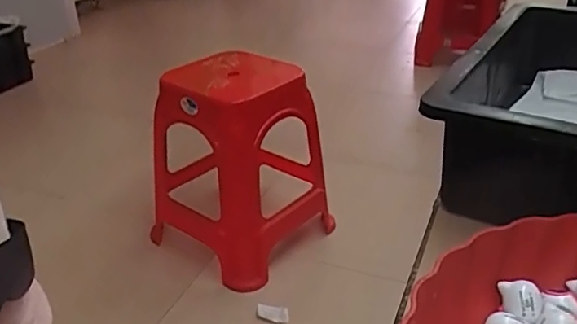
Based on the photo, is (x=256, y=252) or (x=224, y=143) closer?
(x=224, y=143)

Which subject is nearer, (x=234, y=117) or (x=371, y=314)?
(x=234, y=117)

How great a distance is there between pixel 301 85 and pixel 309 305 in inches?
22.33

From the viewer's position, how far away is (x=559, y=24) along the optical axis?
0.571m

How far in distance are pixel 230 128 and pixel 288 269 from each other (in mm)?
520

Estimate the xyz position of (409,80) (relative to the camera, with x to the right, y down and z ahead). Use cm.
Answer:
(57.7, -39.1, 267.8)

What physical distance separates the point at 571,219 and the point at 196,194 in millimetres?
1171

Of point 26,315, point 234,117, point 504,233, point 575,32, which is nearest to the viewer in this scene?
point 26,315

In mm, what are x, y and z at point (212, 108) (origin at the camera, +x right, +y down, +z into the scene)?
(-168, -118, 1240)

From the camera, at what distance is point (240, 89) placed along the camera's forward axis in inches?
53.01

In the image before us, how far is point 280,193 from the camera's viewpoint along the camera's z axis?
176.2 centimetres

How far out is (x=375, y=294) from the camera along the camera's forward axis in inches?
55.37

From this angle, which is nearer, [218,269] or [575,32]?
[575,32]

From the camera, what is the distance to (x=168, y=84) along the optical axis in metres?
1.337

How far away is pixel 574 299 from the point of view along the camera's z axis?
12.29 inches

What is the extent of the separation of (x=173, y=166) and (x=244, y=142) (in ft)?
1.068

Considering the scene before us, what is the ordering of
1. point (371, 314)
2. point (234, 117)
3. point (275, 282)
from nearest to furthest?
1. point (234, 117)
2. point (371, 314)
3. point (275, 282)

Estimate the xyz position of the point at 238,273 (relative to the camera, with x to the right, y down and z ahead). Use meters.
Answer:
(-0.126, 0.281, 1.406)

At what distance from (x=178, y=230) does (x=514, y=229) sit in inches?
50.52

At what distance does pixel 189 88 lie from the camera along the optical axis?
130.6 cm

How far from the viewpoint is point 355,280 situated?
1459 mm

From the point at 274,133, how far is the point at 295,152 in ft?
0.275

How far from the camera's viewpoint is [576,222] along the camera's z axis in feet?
1.082
